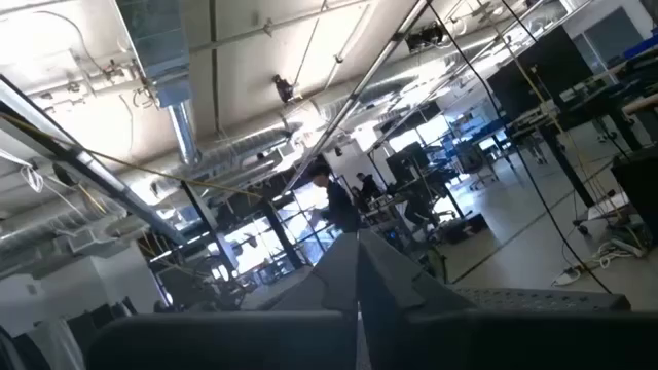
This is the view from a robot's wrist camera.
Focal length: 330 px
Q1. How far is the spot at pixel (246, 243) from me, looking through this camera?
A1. I'd say 435.0cm.

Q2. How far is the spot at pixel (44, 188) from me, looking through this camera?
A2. I'd say 355.3cm.

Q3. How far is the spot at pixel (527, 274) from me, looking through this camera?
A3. I'd say 258.4cm.

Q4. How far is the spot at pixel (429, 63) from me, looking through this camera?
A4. I'd say 511.6cm.

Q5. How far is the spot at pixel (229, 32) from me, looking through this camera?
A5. I'd say 305.2cm.

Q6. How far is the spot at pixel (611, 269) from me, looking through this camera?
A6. I'd say 213.3cm.

